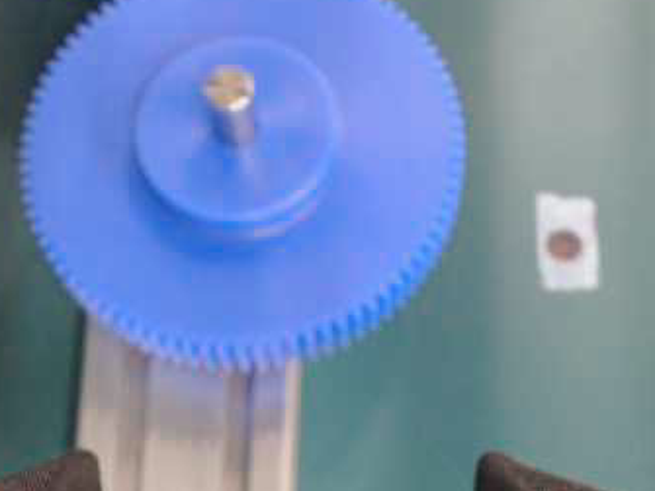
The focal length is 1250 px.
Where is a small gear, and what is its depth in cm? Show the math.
Position in the image: (245, 137)
Opposite edges: (22, 171), (462, 171)
Size in the image = 462 − 22 = 440 px
Actual size ≈ 12.1 cm
Depth = focal length × actual size ÷ size in the image = 1250 × 12.1 ÷ 440 = 34.4 cm
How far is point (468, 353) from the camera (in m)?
0.376
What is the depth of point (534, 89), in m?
0.403
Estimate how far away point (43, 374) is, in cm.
38.0
